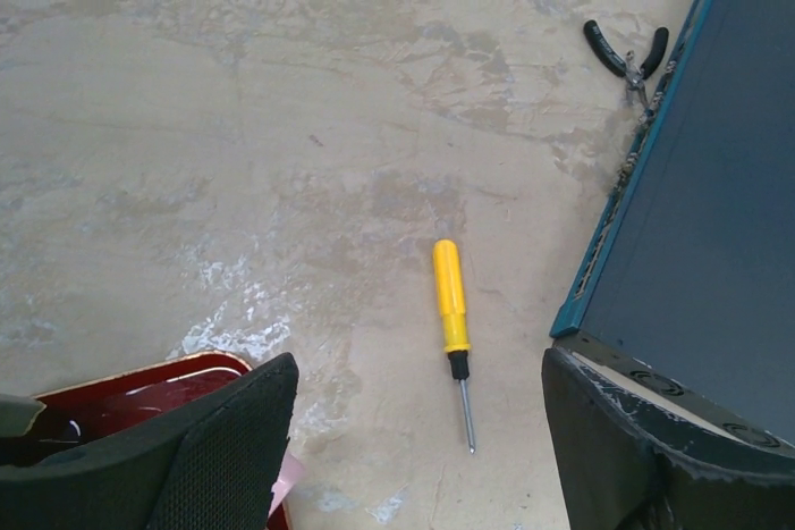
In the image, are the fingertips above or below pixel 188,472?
The fingertips appear above pixel 188,472 in the image.
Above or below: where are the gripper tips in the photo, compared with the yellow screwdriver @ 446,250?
The gripper tips appear below the yellow screwdriver @ 446,250 in the photo.
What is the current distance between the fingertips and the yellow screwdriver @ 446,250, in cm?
Distance is 20.8 centimeters.
